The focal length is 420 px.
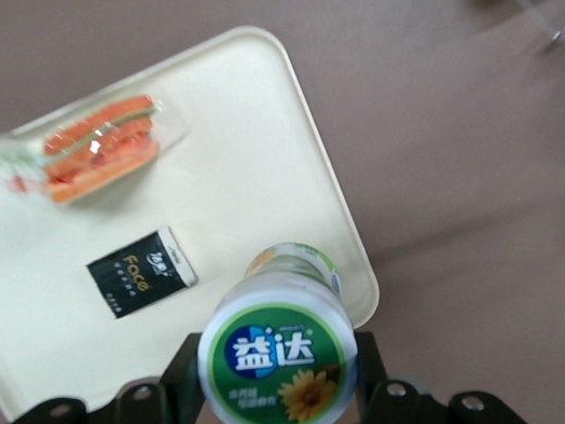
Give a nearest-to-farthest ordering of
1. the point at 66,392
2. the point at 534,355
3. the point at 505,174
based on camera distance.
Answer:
the point at 505,174
the point at 534,355
the point at 66,392

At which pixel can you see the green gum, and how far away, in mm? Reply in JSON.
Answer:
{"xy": [277, 356], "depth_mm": 137}

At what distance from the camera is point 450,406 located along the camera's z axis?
3.98 inches

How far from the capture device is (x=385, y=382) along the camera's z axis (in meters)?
0.107

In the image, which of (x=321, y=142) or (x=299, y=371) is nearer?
(x=299, y=371)

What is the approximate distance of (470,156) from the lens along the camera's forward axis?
0.331m

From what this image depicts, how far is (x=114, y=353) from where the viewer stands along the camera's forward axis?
1.327ft

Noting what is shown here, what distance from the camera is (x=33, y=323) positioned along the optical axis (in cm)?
41.0

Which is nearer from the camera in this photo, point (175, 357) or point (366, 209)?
point (175, 357)

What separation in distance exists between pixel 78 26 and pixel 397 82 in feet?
0.890

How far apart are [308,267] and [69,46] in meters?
0.309

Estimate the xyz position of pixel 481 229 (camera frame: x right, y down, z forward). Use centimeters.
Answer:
(16.8, 1.5, 34.0)

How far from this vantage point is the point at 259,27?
0.335m

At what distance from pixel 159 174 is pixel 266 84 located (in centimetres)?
12.1

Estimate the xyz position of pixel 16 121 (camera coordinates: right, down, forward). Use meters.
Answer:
(-0.234, -0.080, 0.379)

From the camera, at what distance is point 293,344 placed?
0.446 feet

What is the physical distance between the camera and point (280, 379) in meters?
0.138

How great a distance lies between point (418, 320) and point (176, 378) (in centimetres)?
29.1
